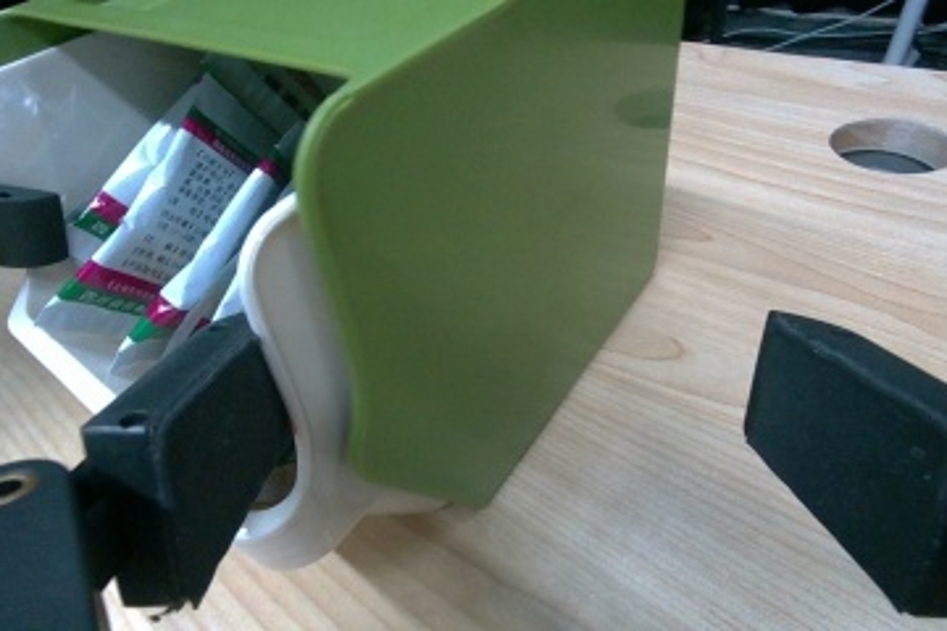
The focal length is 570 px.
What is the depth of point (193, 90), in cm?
16.1
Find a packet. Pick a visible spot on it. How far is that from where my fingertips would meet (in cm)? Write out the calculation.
Where the fingertips would meet: at (504, 359), depth ≈ 11.2 cm
Packet: at (195, 180), depth ≈ 16.2 cm
Forward = object depth − fingertip depth = 16.2 − 11.2 = 5.0 cm
Right of the fingertips ≈ -8.4 cm
Down from the fingertips ≈ -4.7 cm
Distance = √(forward² + right² + down²) = √(5.0² + (-8.4)² + (-4.7)²) = 10.8 cm
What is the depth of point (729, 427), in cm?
17.4
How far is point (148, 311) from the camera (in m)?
0.151
